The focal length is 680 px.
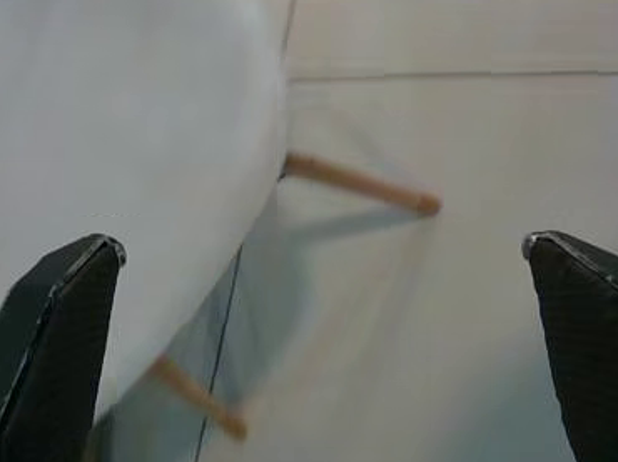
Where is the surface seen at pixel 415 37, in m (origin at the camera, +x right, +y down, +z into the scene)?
(0.139, -0.255, 0.876)

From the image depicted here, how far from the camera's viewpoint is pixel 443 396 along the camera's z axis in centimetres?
75.4

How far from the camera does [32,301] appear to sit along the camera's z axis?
0.083 meters

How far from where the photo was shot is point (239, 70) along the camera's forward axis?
458mm

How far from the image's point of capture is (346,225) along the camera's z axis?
0.843 meters

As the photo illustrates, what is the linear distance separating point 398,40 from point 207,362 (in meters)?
0.490

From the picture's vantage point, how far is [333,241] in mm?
847

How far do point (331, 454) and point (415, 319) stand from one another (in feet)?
0.598

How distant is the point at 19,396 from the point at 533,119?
78.5cm

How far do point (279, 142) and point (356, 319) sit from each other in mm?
409

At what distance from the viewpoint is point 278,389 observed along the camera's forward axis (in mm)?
830

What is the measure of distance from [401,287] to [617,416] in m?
0.712

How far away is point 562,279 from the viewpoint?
10.2cm

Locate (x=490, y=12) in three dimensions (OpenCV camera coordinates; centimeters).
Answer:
(22.7, -27.5, 83.7)

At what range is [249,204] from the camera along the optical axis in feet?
1.431

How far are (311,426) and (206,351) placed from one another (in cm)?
17.4

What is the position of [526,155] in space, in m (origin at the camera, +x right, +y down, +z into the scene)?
(0.249, -0.087, 0.776)

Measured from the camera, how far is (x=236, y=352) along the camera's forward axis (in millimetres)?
865
